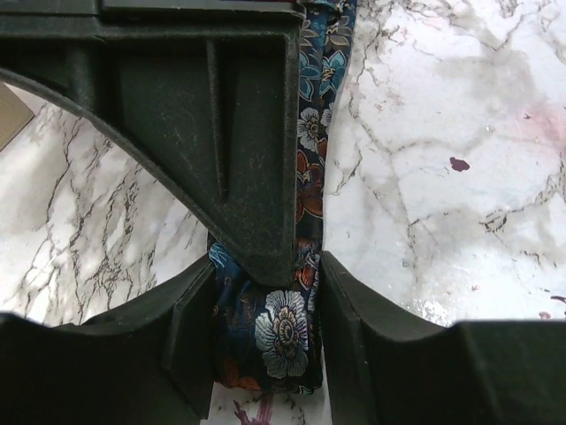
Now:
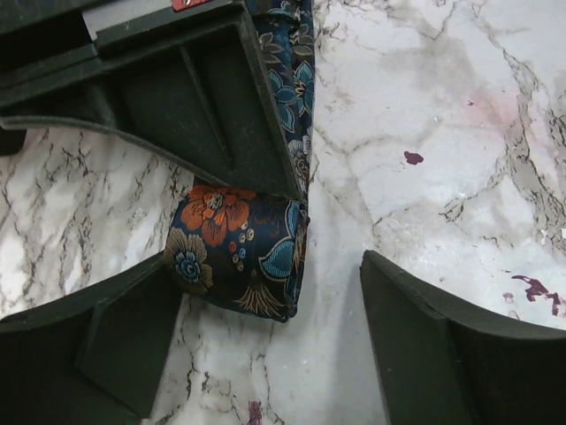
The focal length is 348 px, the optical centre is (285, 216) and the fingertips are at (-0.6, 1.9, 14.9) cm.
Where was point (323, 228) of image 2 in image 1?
[358, 221]
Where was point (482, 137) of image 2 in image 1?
[535, 152]
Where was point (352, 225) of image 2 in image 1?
[387, 222]
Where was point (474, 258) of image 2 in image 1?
[512, 271]
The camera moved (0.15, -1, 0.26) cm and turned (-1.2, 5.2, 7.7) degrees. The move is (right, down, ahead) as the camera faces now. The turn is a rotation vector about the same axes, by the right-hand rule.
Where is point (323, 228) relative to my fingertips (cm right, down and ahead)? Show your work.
Same point in image 1: (358, 221)
Lens distortion: small
Without the rotation = (358, 221) rotated by (1.2, -5.2, -7.7) degrees = (325, 206)
Shift in y = 206 − 228 = -22 px
Pixels from centre = 206 − 216 = -10 px
Depth = (focal length × move down − pixels from centre × move ahead) ÷ shift = (348 × (-1) − (-10) × 0.26) ÷ (-22) = (-348 − (-2.6)) ÷ (-22) = -345.4 ÷ (-22) = 15.7 cm
Right of the camera = (x − centre x) × depth ÷ focal length = (323 − 285) × 15.7 ÷ 348 = 1.7 cm
Down from the camera = (y − centre y) × depth ÷ focal length = (228 − 216) × 15.7 ÷ 348 = 0.5 cm
Offset = (right, down, depth) − fingertips = (1.7, 0.5, 15.7) − (-0.6, 1.9, 14.9) = (2.3, -1.4, 0.8) cm
If I closed now, would that point be between the fingertips? no
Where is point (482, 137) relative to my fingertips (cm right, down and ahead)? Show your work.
Same point in image 1: (535, 152)
Lens distortion: small
Without the rotation = (535, 152) rotated by (1.2, -5.2, -7.7) degrees = (481, 119)
Shift in y = 119 − 137 = -18 px
Pixels from centre = 119 − 216 = -97 px
Depth = (focal length × move down − pixels from centre × move ahead) ÷ shift = (348 × (-1) − (-97) × 0.26) ÷ (-18) = (-348 − (-25.22)) ÷ (-18) = -322.78 ÷ (-18) = 17.9 cm
Right of the camera ≈ 10.3 cm
Down from the camera ≈ -4.1 cm
Offset = (right, down, depth) − fingertips = (10.3, -4.1, 17.9) − (-0.6, 1.9, 14.9) = (10.9, -6.0, 3.0) cm
If I closed now, would that point be between the fingertips? no
